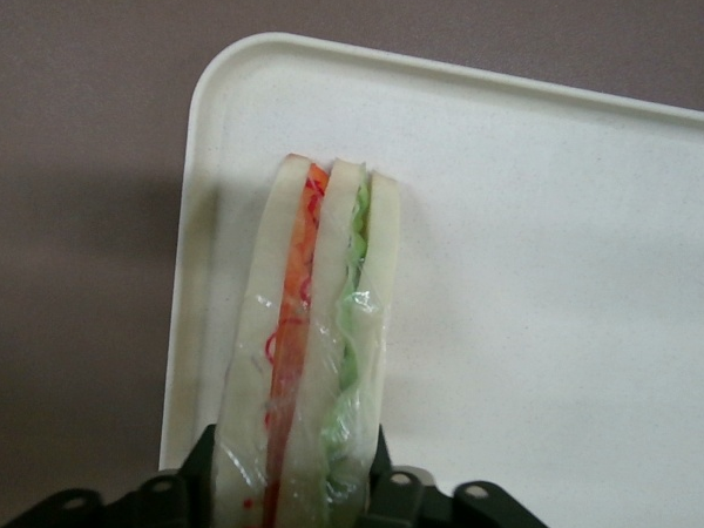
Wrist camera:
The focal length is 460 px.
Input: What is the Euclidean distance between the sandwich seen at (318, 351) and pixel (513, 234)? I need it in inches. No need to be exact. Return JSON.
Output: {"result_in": 5}
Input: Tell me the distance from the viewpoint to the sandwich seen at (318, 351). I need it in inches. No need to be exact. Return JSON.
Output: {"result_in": 5}
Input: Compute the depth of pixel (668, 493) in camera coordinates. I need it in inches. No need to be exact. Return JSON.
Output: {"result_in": 9}
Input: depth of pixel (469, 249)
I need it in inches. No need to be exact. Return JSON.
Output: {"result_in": 8}
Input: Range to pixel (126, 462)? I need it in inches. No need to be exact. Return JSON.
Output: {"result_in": 9}
